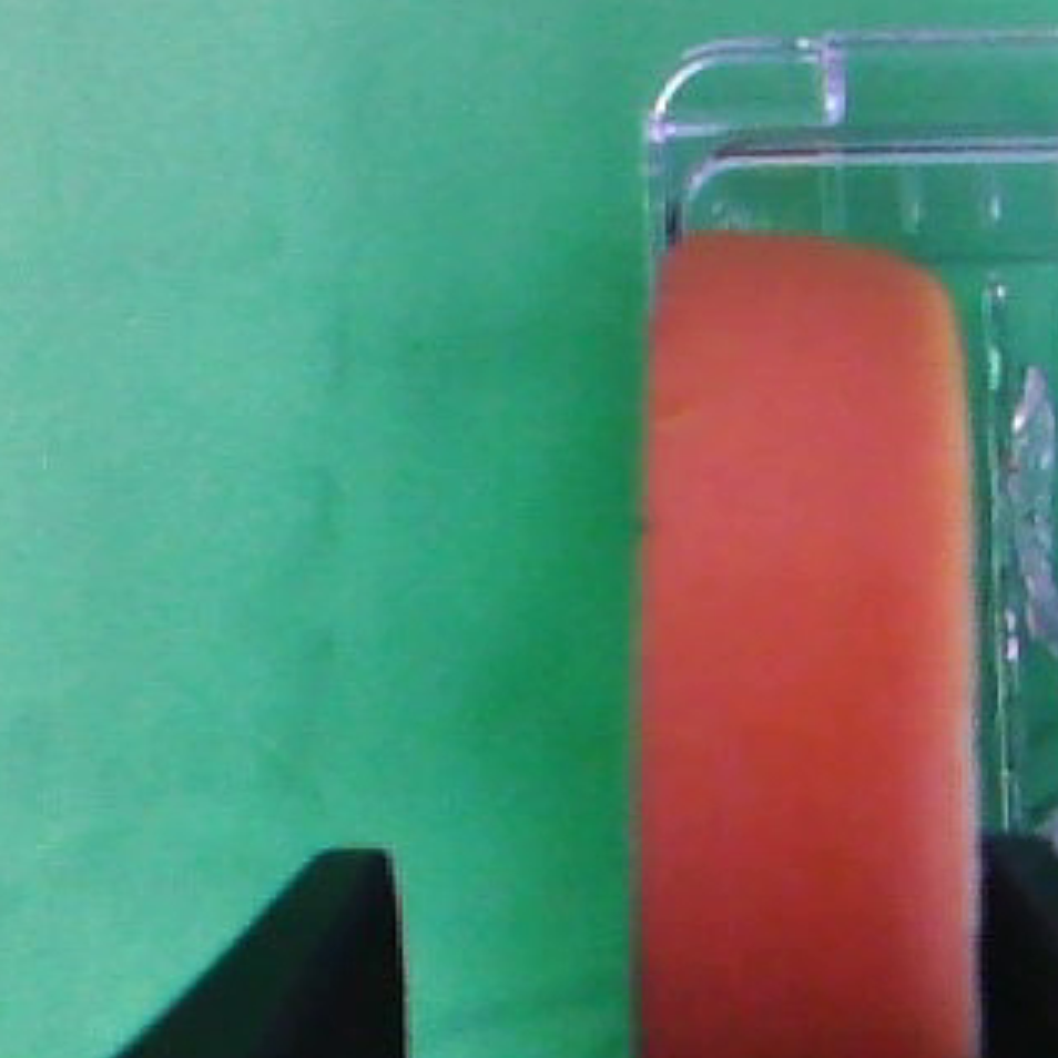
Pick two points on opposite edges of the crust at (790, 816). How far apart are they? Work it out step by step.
Real span ~ 2.0 cm
Endpoints: (633, 816), (973, 816)
Apparent span = 973 - 633 = 340 px
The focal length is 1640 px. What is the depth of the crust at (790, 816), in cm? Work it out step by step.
Depth = focal length * real span / apparent span = 1640 * 2.0 / 340 = 9.6 cm
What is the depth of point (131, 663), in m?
0.217
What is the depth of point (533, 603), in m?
0.221
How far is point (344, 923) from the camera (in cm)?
10.2
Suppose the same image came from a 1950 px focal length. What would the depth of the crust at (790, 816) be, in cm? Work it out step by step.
Depth = focal length * real span / apparent span = 1950 * 2.0 / 340 = 11.5 cm
